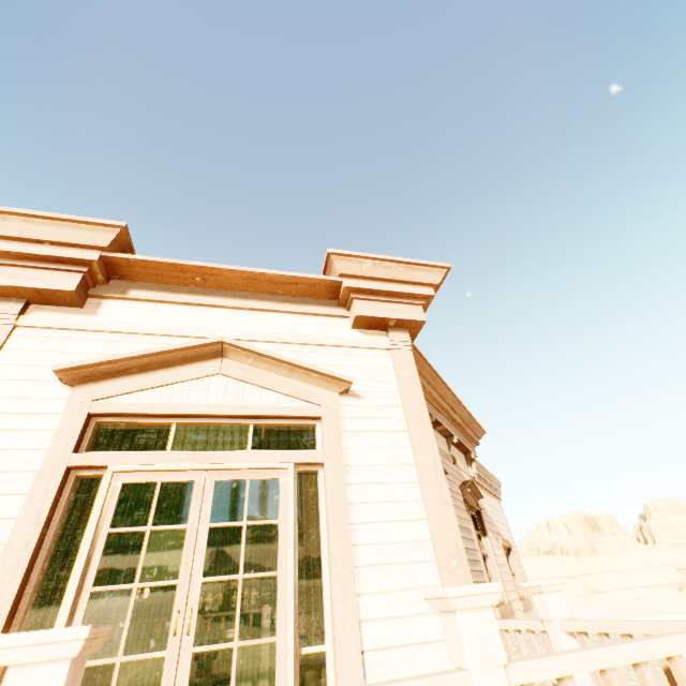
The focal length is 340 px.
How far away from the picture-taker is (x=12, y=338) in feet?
10.7

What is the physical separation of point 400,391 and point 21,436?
340 cm

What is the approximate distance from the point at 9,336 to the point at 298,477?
502 cm

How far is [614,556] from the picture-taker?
77750 mm

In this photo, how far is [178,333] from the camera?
144 inches

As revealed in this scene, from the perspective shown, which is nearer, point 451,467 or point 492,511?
point 451,467

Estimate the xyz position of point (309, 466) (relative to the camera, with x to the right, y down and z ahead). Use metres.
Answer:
(-0.31, 1.15, 3.17)

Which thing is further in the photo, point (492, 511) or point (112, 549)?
point (112, 549)

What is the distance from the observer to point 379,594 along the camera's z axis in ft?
8.66

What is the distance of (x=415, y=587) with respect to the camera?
272 cm

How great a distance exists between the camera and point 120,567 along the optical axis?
20.5 feet

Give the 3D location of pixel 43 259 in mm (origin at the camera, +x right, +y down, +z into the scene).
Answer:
(-3045, -844, 3486)

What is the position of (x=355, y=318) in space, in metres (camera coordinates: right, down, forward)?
(0.15, -0.29, 4.14)

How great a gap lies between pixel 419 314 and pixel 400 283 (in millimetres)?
472

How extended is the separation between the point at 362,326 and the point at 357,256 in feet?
2.82

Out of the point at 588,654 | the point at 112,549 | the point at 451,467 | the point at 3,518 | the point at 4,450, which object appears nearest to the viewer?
the point at 588,654

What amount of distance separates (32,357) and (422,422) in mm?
3816

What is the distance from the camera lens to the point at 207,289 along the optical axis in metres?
4.09

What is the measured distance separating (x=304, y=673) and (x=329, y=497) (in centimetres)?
1131

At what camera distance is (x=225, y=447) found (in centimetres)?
529

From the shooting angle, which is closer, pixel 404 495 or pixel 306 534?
pixel 404 495

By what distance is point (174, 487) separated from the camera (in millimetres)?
6562

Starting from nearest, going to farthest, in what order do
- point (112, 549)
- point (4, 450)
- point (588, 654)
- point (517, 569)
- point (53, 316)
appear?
point (588, 654) < point (4, 450) < point (53, 316) < point (517, 569) < point (112, 549)
